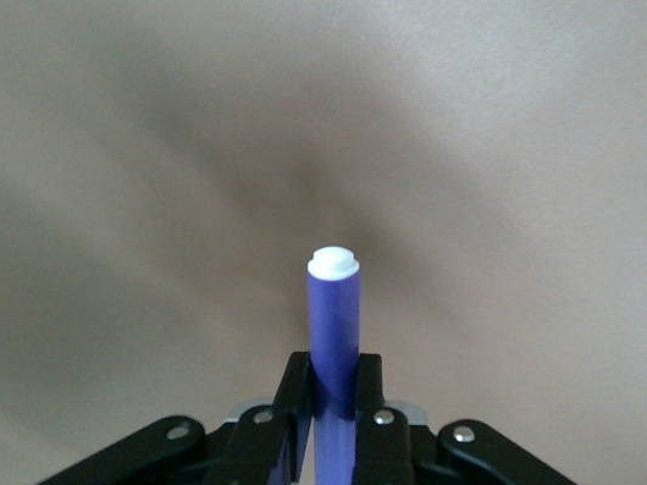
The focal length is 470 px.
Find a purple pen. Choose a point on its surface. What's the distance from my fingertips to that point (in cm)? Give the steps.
Where the fingertips would meet: at (334, 382), depth ~ 16.4 cm
Purple pen: at (333, 270), depth ~ 13.6 cm
Forward = object depth - fingertip depth = 13.6 - 16.4 = -2.8 cm
Right of the fingertips ~ 0.2 cm
Down from the fingertips ~ -4.3 cm
Total distance = sqrt(forward**2 + right**2 + down**2) = sqrt((-2.8)**2 + 0.2**2 + (-4.3)**2) = 5.1 cm
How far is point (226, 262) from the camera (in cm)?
22.8
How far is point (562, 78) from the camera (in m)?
0.200
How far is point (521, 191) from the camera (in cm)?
21.7
